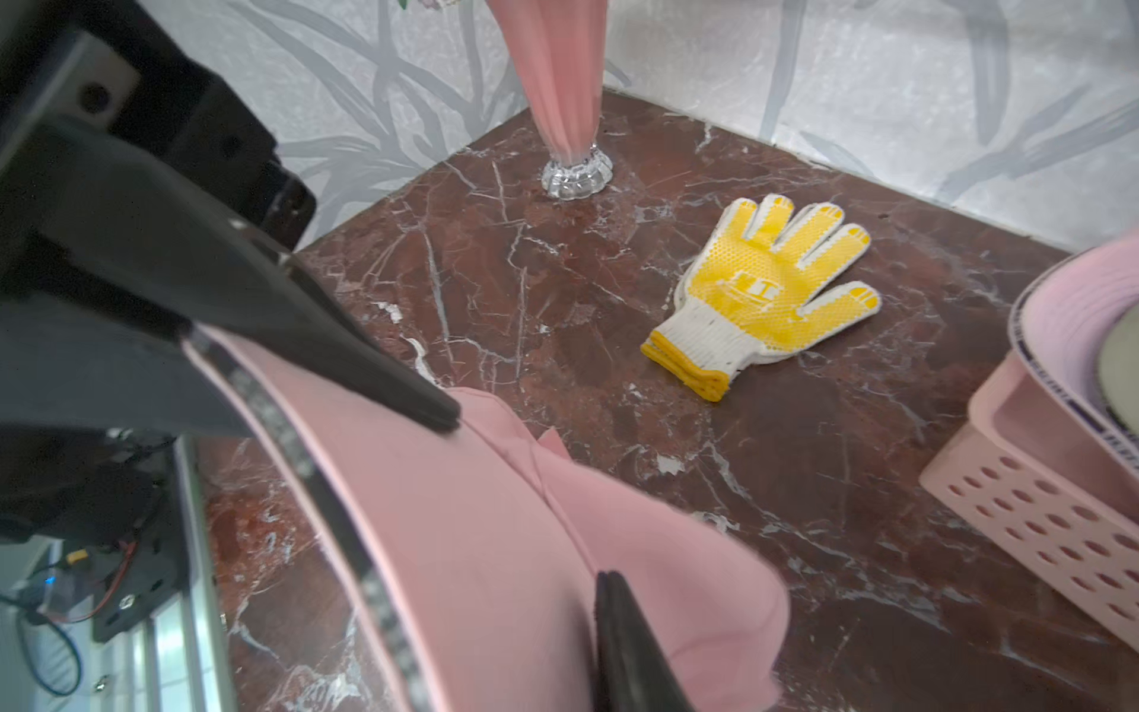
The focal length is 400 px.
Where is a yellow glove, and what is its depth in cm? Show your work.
Location: (753, 312)
Edge pixels: (641, 348), (859, 226)
Apparent size = √((859 - 641)² + (348 - 226)²) = 250 px
True size ≈ 23.7 cm
Distance = focal length · true size / apparent size = 400 · 23.7 / 250 = 37.9 cm
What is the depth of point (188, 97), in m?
0.096
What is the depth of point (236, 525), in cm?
35.5
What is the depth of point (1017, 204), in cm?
37.2
